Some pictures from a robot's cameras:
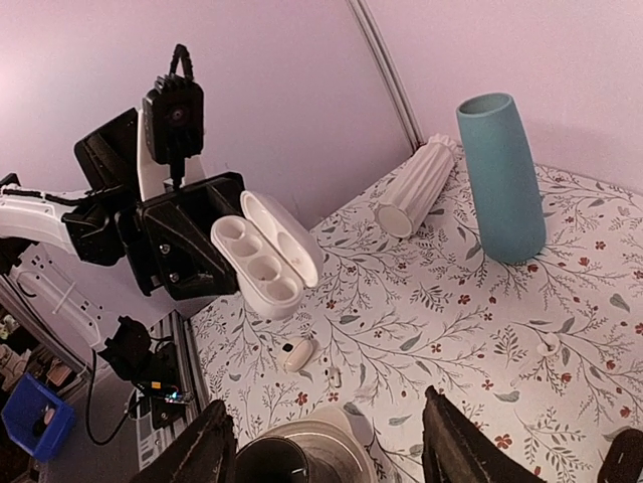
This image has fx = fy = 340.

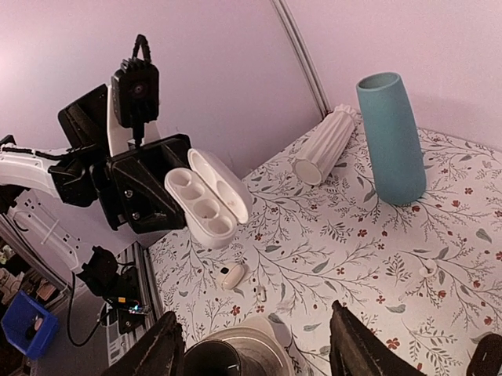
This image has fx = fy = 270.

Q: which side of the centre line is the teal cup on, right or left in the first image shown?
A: right
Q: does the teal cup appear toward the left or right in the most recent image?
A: right
